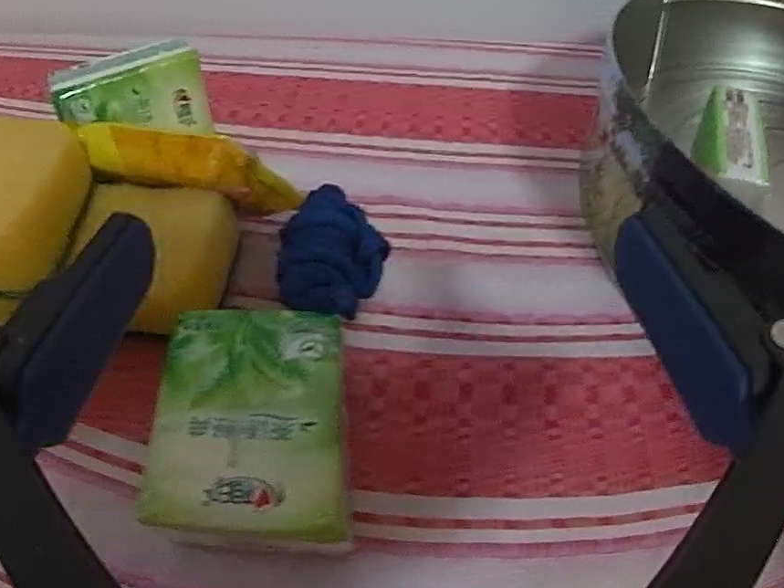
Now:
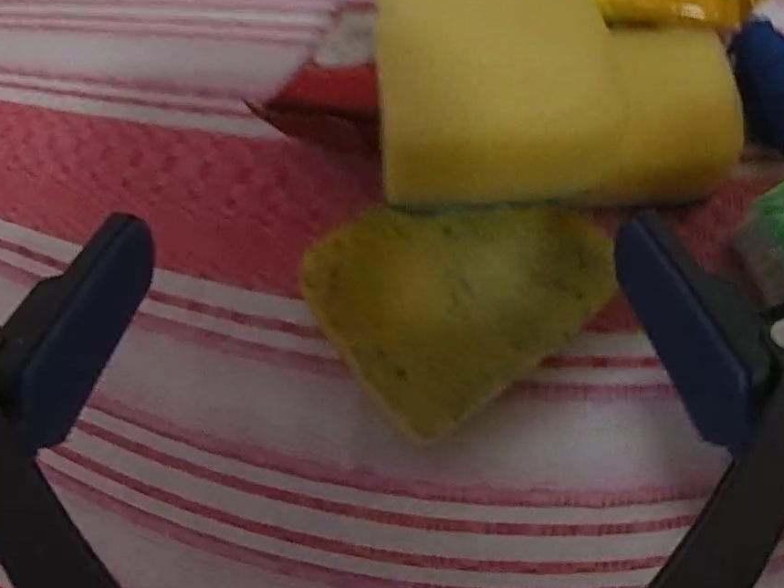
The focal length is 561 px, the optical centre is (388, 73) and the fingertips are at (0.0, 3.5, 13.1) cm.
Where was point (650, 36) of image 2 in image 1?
[155, 193]
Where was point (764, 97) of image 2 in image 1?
[293, 262]
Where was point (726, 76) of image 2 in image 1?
[218, 232]
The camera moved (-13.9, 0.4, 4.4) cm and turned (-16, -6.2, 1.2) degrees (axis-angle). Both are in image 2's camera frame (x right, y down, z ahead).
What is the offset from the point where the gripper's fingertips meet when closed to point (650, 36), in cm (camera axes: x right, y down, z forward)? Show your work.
Match in image 1: (155, 193)
Lens distortion: too large to triangulate
Estimated depth ≈ 15.6 cm
Right of the camera ≈ 7.9 cm
Down from the camera ≈ -1.1 cm
From the fingertips = (right, down, depth) − fingertips = (7.9, -1.1, 15.6) − (0.0, 3.5, 13.1) = (7.9, -4.6, 2.5) cm
Between the fingers? no
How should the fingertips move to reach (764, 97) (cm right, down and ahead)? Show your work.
Match in image 1: (293, 262)
Lens distortion: too large to triangulate
Estimated depth ≈ 15.8 cm
Right of the camera ≈ 12.7 cm
Down from the camera ≈ 0.8 cm
From the fingertips = (right, down, depth) − fingertips = (12.7, 0.8, 15.8) − (0.0, 3.5, 13.1) = (12.7, -2.7, 2.7) cm
Between the fingers? no
